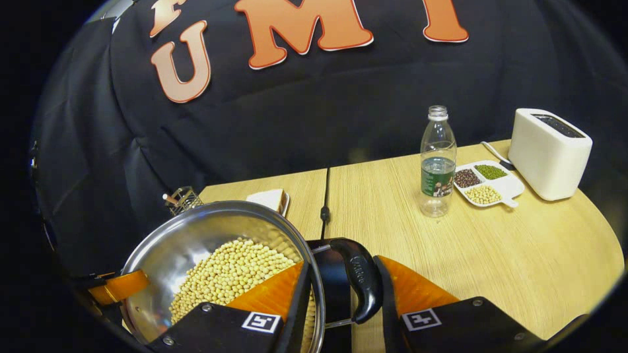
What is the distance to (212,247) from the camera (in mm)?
237

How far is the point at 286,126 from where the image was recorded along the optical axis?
59.8 cm

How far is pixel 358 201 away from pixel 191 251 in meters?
0.341

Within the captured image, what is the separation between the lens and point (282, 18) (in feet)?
1.315

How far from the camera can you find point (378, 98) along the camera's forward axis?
1.729 feet

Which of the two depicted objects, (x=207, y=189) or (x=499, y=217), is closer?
(x=499, y=217)

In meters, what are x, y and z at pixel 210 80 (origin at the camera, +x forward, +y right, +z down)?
(0.507, -0.315, -0.310)

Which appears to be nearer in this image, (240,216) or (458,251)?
(240,216)

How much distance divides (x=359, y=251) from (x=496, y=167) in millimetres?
450

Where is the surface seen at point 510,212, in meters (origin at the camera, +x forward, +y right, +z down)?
(0.260, 0.363, 0.084)

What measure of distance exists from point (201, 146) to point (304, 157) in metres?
0.356

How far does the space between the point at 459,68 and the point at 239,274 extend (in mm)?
721

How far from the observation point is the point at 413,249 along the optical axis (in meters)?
0.299

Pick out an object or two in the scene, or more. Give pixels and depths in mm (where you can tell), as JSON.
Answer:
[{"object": "table", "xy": [508, 256]}, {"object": "beans", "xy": [231, 276], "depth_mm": 195}, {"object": "water bottle", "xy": [438, 163]}, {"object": "pot", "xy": [198, 249], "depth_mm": 233}, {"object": "white toaster", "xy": [549, 154]}, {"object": "divided dish", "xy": [485, 185], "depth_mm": 327}]

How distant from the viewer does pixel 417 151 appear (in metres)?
0.599

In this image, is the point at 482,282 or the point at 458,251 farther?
the point at 458,251

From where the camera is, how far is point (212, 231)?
238mm

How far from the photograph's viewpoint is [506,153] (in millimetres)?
393
